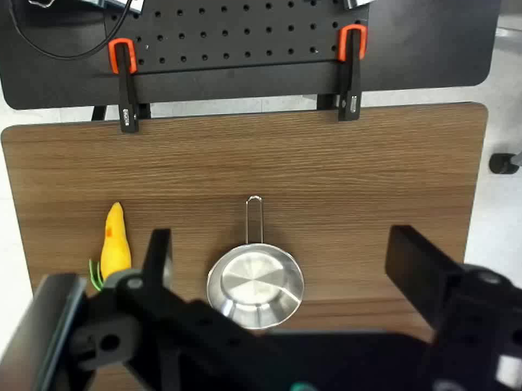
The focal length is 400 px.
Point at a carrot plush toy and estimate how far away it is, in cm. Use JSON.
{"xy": [116, 241], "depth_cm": 52.9}
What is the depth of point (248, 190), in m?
0.542
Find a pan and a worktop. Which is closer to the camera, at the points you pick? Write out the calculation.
Pan: pixel (255, 285), depth ≈ 57.7 cm
Worktop: pixel (246, 152), depth ≈ 52.2 cm
Comparison: 52.2 < 57.7
Closer to the camera: worktop
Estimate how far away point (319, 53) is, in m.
0.462
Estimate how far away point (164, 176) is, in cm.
53.5
